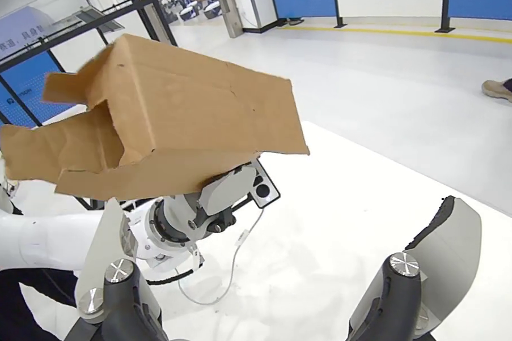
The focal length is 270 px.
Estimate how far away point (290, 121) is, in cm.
24.1
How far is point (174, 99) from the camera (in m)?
0.168
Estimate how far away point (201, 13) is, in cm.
490.2
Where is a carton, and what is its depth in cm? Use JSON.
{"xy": [177, 114], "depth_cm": 16.6}
